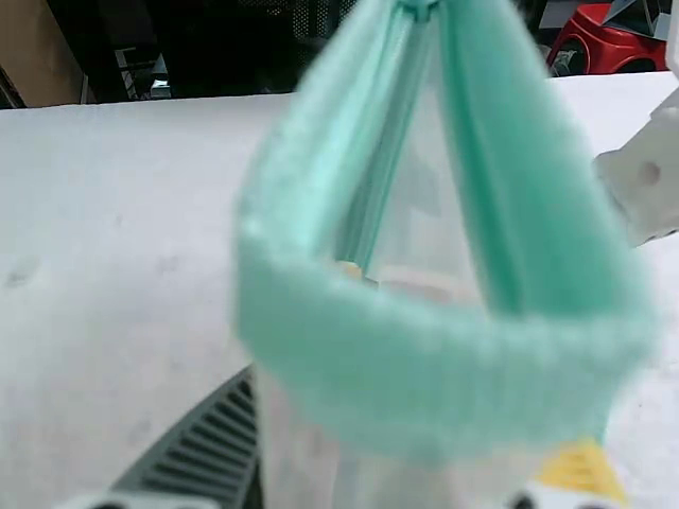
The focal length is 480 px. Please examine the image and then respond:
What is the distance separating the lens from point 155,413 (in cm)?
24.2

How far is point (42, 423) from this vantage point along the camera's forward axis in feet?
0.763

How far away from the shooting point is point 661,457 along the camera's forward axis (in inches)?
9.62

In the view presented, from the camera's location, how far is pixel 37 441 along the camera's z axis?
8.95 inches

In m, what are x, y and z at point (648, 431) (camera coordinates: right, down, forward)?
(0.169, 0.096, 0.253)

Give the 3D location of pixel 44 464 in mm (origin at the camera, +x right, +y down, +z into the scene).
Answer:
(-130, 99, 221)

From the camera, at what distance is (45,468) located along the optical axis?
0.220m

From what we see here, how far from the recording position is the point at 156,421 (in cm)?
23.9

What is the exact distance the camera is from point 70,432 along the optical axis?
0.232 meters

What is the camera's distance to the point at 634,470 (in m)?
0.240

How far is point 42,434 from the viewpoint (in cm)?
23.0

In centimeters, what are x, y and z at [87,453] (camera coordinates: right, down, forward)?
(-11.3, 9.6, 22.7)
